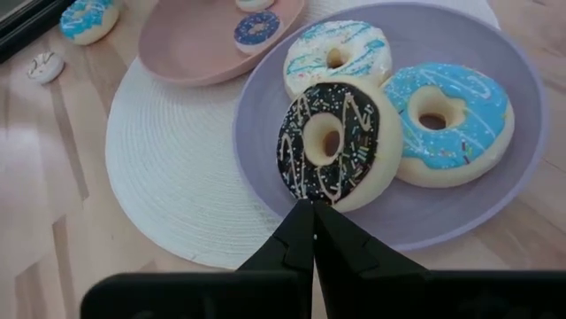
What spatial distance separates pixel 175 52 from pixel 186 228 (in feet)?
0.653

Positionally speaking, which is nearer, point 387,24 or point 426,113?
point 426,113

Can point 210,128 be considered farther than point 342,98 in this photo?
Yes

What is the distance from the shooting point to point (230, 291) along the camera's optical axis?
3.6 centimetres

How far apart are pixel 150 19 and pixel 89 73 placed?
0.372 ft

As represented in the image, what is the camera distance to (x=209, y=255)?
20.1 cm

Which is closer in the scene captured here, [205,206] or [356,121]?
[356,121]

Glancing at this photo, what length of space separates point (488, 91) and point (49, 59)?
0.489m

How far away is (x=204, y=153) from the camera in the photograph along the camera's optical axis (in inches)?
9.66

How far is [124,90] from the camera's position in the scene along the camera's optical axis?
320 millimetres

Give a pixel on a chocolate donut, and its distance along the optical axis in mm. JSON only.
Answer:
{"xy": [329, 146], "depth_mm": 174}

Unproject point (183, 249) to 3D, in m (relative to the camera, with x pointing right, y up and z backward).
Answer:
(-0.073, -0.064, -0.210)

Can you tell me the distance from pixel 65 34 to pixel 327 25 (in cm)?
36.8

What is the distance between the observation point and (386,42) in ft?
0.670

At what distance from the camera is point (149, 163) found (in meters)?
0.260

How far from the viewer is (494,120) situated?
0.508ft

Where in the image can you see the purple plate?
(504,80)

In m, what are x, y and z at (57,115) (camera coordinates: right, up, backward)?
(-0.271, 0.055, -0.342)

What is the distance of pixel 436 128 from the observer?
7.14 inches
